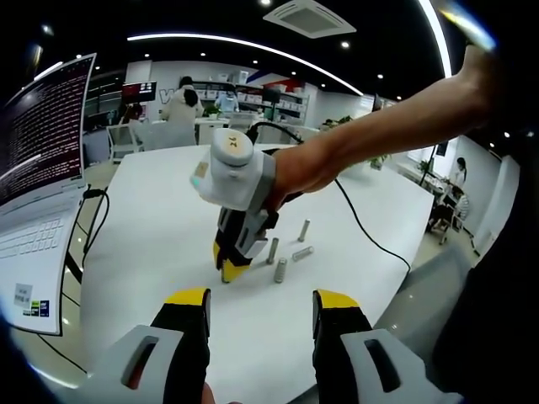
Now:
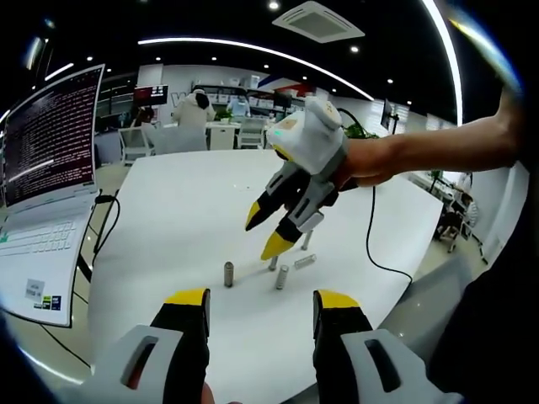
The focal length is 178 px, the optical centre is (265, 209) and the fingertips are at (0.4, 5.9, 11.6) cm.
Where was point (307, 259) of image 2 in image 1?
[305, 251]
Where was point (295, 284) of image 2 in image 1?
[294, 276]
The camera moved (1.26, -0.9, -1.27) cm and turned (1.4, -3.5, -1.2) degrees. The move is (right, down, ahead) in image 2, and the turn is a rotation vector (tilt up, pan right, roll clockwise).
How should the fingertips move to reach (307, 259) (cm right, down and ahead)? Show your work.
Same point in image 1: (305, 251)
Lens distortion: small
With the camera's turn undone = (305, 251) rotated by (-1.4, 3.5, 1.2) degrees = (316, 257)
Parallax in x = 316 − 307 = 9 px, too small to triangulate
Estimated depth ≈ 36.4 cm
Right of the camera ≈ 9.1 cm
Down from the camera ≈ 10.7 cm
Offset = (right, down, depth) − fingertips = (9.1, 10.7, 36.4) − (0.4, 5.9, 11.6) = (8.7, 4.8, 24.8) cm
Would the fingertips close on that exact spot? no
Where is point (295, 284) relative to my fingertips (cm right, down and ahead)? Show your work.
Same point in image 1: (294, 276)
Lens distortion: small
With the camera's turn undone = (294, 276) rotated by (-1.4, 3.5, 1.2) degrees = (304, 283)
Parallax in x = 304 − 295 = 9 px, too small to triangulate
Estimated depth ≈ 31.4 cm
Right of the camera ≈ 5.6 cm
Down from the camera ≈ 14.1 cm
Offset = (right, down, depth) − fingertips = (5.6, 14.1, 31.4) − (0.4, 5.9, 11.6) = (5.2, 8.2, 19.8) cm
Would the fingertips close on that exact spot? no
